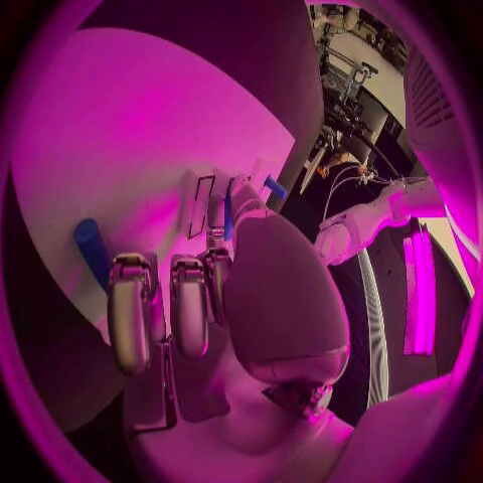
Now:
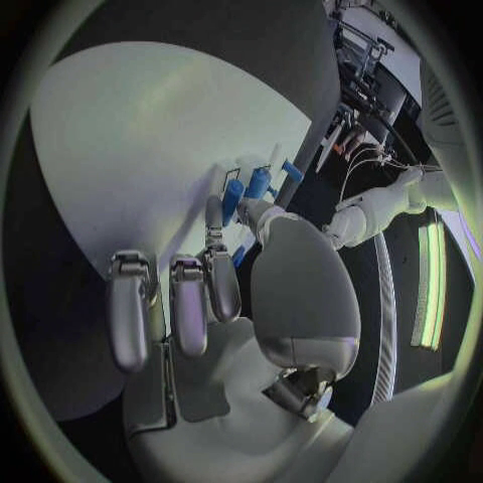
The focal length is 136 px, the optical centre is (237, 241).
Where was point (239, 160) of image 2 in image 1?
[217, 168]
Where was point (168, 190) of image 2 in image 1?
[134, 192]
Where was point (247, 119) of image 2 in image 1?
[225, 124]
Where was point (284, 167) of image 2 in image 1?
[267, 183]
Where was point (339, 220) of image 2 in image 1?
[323, 239]
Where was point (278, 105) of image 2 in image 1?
[259, 115]
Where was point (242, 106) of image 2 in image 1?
[219, 109]
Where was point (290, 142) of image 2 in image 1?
[272, 157]
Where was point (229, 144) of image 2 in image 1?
[205, 149]
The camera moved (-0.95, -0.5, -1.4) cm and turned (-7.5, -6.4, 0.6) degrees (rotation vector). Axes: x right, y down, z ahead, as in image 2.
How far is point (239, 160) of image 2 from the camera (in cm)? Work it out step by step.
Match in image 1: (217, 168)
Lens distortion: too large to triangulate
Depth ≈ 13.4 cm
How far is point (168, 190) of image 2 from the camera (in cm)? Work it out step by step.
Match in image 1: (134, 192)
Lens distortion: too large to triangulate
Depth ≈ 8.7 cm
